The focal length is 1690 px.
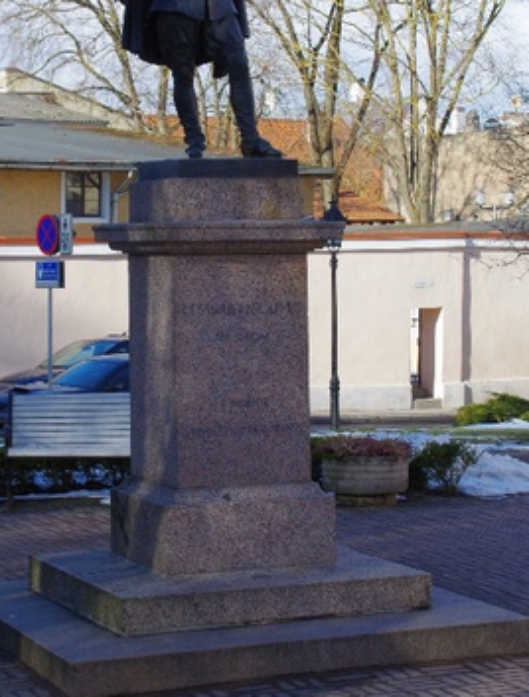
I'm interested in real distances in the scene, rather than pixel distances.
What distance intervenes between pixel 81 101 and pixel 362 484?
4348 centimetres

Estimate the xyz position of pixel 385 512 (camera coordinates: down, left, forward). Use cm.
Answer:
(141, -105, 1478)

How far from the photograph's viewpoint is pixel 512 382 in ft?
108

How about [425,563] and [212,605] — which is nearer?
[212,605]

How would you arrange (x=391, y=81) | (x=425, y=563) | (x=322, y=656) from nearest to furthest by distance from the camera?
1. (x=322, y=656)
2. (x=425, y=563)
3. (x=391, y=81)

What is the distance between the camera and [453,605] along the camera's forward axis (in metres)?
9.58

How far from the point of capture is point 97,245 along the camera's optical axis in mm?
29614

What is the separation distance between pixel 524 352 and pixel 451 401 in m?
1.98

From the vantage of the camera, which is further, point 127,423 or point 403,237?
point 403,237

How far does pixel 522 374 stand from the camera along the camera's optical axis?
3315 cm

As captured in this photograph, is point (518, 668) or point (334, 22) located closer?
point (518, 668)

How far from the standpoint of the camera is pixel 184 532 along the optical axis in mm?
9071

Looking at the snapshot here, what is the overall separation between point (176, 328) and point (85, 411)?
606 cm

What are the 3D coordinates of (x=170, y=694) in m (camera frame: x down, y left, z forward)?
(1.69, 0.46, 8.34)

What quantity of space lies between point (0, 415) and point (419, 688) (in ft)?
54.5

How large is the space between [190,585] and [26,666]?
3.10 feet

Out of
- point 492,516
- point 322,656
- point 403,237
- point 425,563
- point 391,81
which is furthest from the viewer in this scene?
point 391,81

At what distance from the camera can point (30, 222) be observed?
1395 inches

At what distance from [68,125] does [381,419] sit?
21358 millimetres

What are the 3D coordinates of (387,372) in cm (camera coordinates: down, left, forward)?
(44, -230, 3172)

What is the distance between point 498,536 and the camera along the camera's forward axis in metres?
13.4

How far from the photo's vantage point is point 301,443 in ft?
30.8

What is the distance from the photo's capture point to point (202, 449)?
9.20 meters
